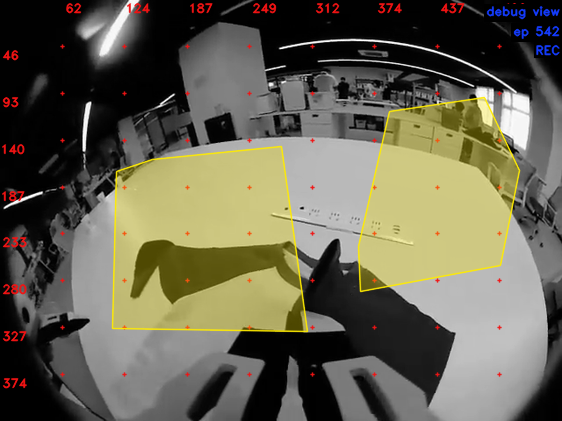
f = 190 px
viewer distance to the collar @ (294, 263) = 277 millimeters
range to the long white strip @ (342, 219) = 354 millimeters
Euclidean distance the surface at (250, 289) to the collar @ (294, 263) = 77 millimeters
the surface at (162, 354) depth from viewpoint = 172 millimeters
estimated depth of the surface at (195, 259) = 307 millimeters
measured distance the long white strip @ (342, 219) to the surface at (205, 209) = 345 millimeters
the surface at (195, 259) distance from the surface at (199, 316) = 117 millimeters
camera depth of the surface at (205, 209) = 456 millimeters
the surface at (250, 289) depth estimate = 253 millimeters
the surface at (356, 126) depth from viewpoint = 3744 millimeters
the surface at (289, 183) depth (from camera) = 491 millimeters
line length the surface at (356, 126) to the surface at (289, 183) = 4252 millimeters
